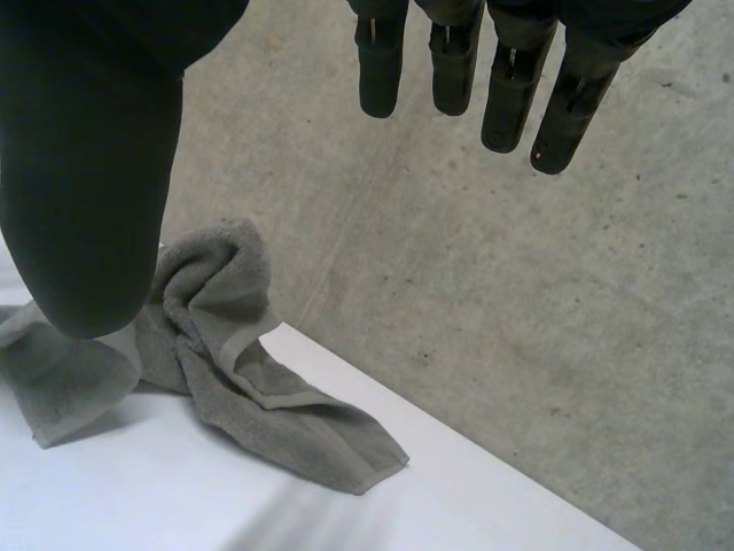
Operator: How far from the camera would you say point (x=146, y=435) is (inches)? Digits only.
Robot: 15.1
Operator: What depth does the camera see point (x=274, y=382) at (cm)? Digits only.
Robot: 51.4
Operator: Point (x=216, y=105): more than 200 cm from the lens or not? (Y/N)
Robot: N
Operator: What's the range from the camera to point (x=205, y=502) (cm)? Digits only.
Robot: 34.8
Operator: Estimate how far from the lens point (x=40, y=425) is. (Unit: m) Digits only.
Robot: 0.336
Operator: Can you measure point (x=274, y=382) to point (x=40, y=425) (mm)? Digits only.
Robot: 228
